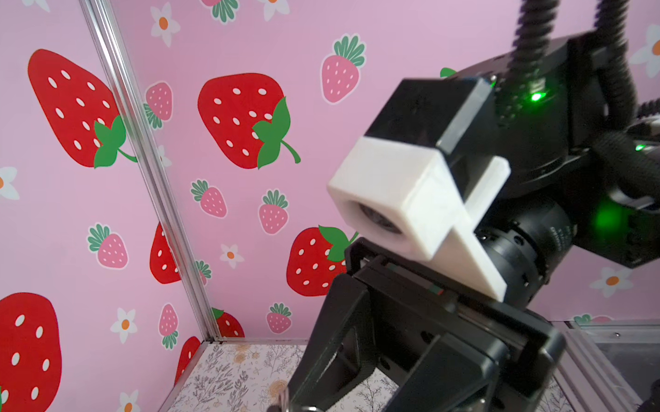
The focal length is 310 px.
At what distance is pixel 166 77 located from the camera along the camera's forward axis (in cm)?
60.3

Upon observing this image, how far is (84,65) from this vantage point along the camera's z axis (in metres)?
0.539

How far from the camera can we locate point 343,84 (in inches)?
22.38

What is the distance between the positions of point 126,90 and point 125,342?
46.9cm

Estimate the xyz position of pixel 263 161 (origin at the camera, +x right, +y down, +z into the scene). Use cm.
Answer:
(-14.0, -8.1, 63.0)

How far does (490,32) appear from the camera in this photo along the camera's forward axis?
526 millimetres

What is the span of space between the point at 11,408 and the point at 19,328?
0.327 ft

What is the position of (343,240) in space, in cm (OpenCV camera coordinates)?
(2.3, 7.2, 66.4)

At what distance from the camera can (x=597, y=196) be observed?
0.632ft

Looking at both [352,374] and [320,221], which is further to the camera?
[320,221]

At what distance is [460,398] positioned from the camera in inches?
4.48

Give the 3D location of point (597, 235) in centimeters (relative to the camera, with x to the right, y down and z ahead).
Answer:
(14.7, 1.7, 19.8)

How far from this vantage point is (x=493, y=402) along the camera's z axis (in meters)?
0.140

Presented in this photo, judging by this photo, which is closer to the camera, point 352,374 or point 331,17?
point 352,374

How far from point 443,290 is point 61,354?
572 mm

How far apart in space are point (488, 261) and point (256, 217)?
0.593 metres

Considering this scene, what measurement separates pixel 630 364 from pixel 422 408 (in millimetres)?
686

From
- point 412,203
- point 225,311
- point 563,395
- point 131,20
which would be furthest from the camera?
point 225,311

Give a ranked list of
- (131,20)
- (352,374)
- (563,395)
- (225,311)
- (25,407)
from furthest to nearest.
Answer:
(225,311) → (131,20) → (563,395) → (25,407) → (352,374)

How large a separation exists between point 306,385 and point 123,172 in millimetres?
634

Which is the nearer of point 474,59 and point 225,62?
point 474,59

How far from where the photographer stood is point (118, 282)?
1.772 ft

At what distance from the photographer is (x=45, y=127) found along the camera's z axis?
17.76 inches
